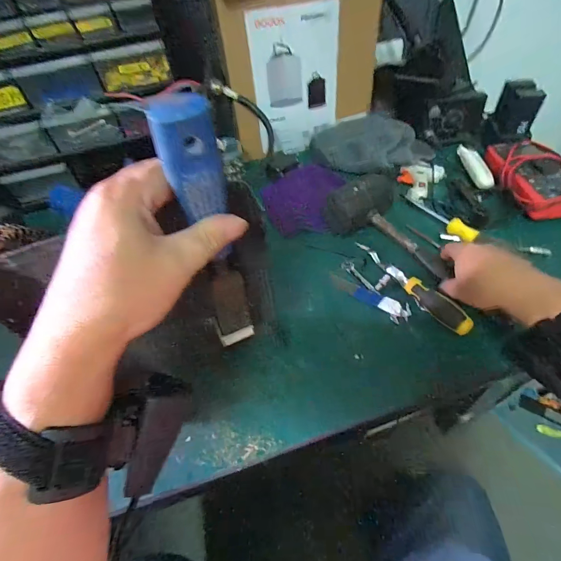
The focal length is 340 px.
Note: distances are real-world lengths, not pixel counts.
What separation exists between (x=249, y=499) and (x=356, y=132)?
69.0 cm

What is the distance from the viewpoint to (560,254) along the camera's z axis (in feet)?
1.548

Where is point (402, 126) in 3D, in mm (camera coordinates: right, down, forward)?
(233, -294, 643)

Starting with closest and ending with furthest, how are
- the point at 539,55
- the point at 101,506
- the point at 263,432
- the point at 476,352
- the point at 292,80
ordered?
the point at 101,506, the point at 263,432, the point at 476,352, the point at 292,80, the point at 539,55

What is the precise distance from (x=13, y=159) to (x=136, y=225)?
1.978 ft

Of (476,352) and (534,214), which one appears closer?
(476,352)

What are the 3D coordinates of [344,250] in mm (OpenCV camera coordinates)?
(97, -46, 508)

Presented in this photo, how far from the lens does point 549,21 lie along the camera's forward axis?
4.481 ft

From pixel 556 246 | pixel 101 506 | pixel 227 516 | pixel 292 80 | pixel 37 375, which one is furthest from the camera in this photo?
pixel 292 80

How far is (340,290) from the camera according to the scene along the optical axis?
461 millimetres

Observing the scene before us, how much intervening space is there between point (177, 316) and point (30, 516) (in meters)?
0.225

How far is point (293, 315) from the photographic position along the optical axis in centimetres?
43.5

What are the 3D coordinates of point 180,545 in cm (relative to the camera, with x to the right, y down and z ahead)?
(-14.9, 39.3, 50.1)

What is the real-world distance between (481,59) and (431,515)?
6.275 ft

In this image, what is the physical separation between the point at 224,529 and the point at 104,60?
747 mm

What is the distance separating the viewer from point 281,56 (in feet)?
1.853

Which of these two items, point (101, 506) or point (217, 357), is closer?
point (101, 506)

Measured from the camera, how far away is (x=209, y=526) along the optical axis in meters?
0.517

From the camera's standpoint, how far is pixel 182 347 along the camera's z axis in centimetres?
37.3

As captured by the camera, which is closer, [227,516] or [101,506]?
[101,506]

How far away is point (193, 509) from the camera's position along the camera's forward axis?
0.526m

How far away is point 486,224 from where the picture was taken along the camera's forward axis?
0.505 m

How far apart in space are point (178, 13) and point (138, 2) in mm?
56
